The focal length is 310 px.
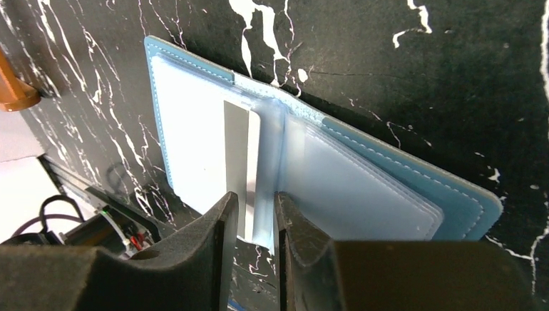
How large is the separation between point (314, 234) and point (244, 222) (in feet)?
0.26

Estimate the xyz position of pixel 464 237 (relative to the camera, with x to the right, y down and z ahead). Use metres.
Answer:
(0.059, 0.025, 0.095)

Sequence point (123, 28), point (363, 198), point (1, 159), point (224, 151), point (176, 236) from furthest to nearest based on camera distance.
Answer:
1. point (1, 159)
2. point (123, 28)
3. point (224, 151)
4. point (363, 198)
5. point (176, 236)

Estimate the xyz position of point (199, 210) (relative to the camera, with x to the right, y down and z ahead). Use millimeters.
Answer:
(-47, 34, 193)

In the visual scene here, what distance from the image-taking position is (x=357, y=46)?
0.09m

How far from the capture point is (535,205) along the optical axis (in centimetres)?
8.3

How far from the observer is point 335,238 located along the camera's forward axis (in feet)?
0.42

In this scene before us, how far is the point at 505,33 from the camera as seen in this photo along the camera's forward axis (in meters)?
0.07

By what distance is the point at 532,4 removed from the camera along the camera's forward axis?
6.5cm

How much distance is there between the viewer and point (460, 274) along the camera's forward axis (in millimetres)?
32

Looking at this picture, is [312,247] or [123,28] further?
[123,28]

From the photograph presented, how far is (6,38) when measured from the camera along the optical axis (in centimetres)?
33.7

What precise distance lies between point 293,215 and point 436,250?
0.08 meters

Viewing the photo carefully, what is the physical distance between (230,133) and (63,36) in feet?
0.63

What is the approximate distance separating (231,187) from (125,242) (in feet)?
0.96

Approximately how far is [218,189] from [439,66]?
0.391ft

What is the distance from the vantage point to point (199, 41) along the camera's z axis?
13.7 centimetres

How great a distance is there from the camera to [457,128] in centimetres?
8.6

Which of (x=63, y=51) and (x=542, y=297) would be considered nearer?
(x=542, y=297)

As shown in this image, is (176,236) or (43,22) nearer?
(176,236)

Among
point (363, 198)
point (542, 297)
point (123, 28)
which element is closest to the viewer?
point (542, 297)

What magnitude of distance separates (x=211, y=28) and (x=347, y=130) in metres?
0.07

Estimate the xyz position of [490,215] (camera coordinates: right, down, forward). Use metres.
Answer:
(0.061, 0.017, 0.088)
